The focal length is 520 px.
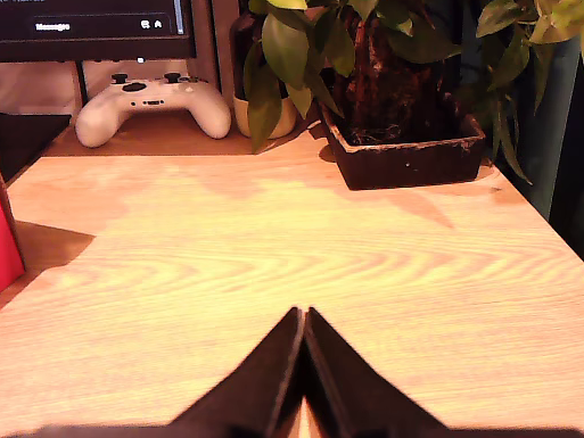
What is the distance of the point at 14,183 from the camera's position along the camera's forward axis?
0.481 meters

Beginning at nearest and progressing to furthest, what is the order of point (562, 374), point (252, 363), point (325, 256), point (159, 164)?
1. point (252, 363)
2. point (562, 374)
3. point (325, 256)
4. point (159, 164)

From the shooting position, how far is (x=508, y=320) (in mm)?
313

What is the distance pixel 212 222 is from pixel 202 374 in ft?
0.502

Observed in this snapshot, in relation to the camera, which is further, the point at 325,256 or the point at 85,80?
the point at 85,80

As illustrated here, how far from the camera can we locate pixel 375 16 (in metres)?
0.429

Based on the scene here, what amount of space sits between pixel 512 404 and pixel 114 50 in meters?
0.376

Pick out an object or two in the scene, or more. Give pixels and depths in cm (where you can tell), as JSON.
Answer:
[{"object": "white game controller", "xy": [153, 102], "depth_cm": 55.2}, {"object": "potted plant", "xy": [402, 64]}]

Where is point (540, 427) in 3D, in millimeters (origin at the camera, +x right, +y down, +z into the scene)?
(120, 101, 253)

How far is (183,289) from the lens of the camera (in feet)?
1.135

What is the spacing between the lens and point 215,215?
42.4 cm

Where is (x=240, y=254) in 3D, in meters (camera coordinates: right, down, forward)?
(-0.037, 0.026, 0.377)

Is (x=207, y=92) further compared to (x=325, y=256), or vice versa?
(x=207, y=92)

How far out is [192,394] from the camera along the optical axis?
10.83 inches

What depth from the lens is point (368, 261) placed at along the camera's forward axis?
366 mm

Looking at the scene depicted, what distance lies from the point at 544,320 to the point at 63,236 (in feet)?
1.132

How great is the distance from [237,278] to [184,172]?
173mm

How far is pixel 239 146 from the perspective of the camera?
537mm
